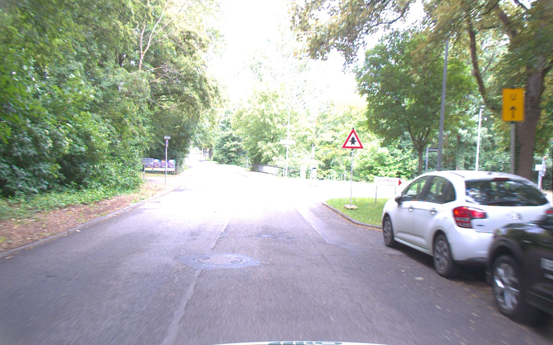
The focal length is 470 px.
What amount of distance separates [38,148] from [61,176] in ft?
3.85

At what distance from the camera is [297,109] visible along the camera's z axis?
59090 mm

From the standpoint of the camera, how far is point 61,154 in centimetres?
1349

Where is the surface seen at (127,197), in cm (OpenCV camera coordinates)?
(-610, 107, 1845)

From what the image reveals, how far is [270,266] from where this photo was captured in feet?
23.1

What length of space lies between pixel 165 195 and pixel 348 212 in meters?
10.3

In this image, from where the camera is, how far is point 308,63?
1385 centimetres

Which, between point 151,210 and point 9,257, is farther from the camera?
point 151,210

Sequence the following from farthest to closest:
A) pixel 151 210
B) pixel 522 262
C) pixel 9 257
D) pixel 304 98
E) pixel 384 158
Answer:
1. pixel 304 98
2. pixel 384 158
3. pixel 151 210
4. pixel 9 257
5. pixel 522 262

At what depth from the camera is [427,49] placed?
905 cm

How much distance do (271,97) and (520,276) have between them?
52.5 meters

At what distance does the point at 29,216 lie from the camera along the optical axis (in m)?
10.6

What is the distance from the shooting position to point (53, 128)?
13321mm

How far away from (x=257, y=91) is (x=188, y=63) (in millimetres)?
34259

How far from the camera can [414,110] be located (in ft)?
66.6

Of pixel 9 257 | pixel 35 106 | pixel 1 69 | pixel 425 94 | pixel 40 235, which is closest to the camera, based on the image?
pixel 9 257

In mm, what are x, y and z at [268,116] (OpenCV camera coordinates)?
(-1581, -6078, 56057)

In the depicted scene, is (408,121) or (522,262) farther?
(408,121)

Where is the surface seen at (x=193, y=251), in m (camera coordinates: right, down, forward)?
(-1.51, 1.35, 7.99)

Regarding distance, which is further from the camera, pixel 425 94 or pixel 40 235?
pixel 425 94

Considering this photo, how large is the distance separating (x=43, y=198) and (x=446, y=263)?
10.1 m

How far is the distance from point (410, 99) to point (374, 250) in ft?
54.7

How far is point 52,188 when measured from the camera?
15.3 metres
